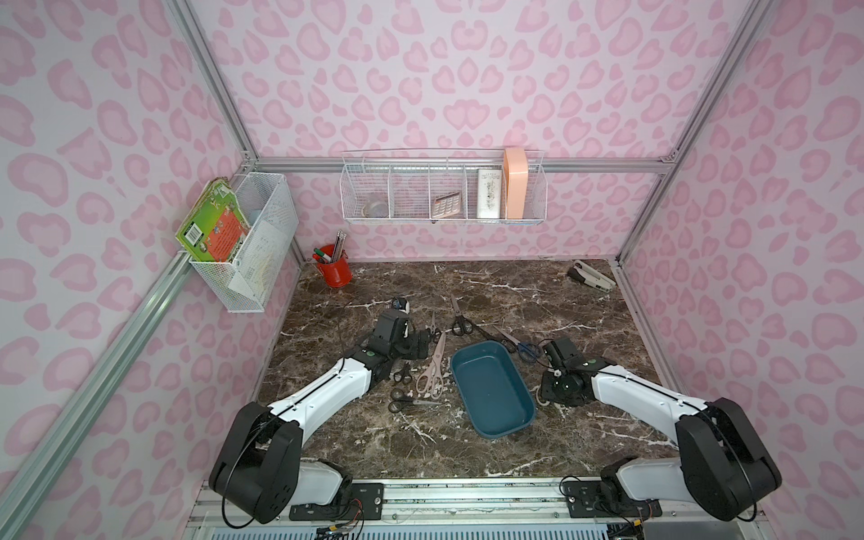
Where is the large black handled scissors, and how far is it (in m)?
(461, 326), 1.047 m
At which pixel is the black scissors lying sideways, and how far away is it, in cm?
(395, 405), 89.1 cm
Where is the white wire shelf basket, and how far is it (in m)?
(466, 186), 0.904 m
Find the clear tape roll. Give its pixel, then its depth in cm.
(373, 208), 94.7 cm
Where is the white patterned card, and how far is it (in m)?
(489, 182), 0.935 m
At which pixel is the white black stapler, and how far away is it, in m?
(591, 276), 1.150 m
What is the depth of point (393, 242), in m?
1.218
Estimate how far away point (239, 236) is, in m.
0.820
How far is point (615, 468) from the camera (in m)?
0.657
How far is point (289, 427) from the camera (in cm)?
43.9
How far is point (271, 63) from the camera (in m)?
0.794
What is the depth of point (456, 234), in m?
1.189
